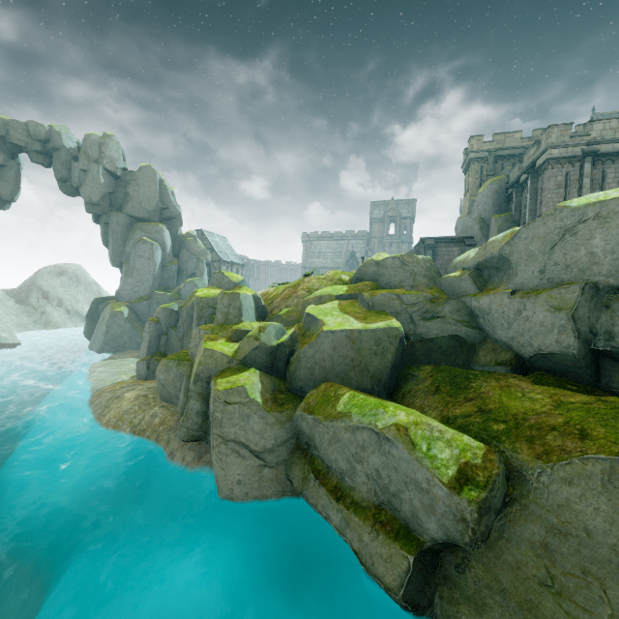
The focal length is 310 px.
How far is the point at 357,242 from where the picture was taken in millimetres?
73188

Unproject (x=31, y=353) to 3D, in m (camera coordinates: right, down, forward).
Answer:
(-37.29, 5.90, 41.50)

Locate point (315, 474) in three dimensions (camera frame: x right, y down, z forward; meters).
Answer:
(0.20, 5.32, 9.99)

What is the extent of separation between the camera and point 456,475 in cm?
673

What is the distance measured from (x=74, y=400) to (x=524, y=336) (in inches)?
1069

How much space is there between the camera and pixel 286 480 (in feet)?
37.6

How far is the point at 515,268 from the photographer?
38.0 ft

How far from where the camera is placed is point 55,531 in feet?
45.3

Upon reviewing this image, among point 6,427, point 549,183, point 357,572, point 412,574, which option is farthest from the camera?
point 6,427

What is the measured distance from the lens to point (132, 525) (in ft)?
39.5

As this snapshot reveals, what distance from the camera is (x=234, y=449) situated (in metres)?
11.2

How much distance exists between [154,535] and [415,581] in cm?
925

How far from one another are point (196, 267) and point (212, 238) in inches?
641

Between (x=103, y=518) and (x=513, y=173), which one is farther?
(x=513, y=173)

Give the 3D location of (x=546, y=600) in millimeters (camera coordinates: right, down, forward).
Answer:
(4735, 5796, 6172)

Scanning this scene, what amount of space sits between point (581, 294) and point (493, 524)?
7.05 meters

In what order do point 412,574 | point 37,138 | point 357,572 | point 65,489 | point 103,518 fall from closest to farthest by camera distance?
point 412,574 < point 357,572 < point 103,518 < point 65,489 < point 37,138

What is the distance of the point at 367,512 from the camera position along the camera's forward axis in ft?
27.1

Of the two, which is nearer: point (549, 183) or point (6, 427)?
point (549, 183)

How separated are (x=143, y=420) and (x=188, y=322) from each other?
26.2 ft

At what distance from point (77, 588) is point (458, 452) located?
12779 millimetres

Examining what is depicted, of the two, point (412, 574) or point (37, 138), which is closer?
point (412, 574)

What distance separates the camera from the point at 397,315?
14.9m
